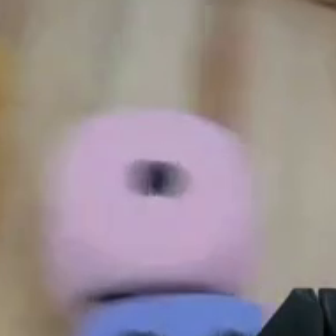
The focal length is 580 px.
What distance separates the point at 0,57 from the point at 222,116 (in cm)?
13.1

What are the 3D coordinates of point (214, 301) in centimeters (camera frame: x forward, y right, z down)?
(20.7, 1.7, 4.9)

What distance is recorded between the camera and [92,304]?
0.228m

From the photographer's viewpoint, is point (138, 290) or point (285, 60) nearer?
point (138, 290)

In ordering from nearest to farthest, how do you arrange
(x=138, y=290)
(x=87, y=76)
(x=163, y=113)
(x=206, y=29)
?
1. (x=138, y=290)
2. (x=163, y=113)
3. (x=87, y=76)
4. (x=206, y=29)

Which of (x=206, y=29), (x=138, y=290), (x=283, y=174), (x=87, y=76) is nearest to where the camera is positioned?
(x=138, y=290)

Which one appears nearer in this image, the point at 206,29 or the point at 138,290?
the point at 138,290

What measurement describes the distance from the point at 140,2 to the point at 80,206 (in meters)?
0.209

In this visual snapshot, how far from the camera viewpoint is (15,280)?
0.288 meters

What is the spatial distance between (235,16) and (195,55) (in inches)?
1.87

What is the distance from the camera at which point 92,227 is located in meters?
0.219

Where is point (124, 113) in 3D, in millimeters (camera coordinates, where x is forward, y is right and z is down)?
(247, -17, -22)

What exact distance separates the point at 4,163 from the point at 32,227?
39 mm

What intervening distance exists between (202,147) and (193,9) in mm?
182

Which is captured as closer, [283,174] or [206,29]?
[283,174]

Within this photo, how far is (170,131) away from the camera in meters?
0.244

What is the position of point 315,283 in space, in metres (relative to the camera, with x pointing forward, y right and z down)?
(0.298, 0.079, 0.062)

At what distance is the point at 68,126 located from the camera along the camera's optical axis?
0.337m

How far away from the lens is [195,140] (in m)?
0.243

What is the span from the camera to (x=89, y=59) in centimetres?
36.3

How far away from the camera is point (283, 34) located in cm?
39.2

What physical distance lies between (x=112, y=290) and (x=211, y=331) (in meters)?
0.042

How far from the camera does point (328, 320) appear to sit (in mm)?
85
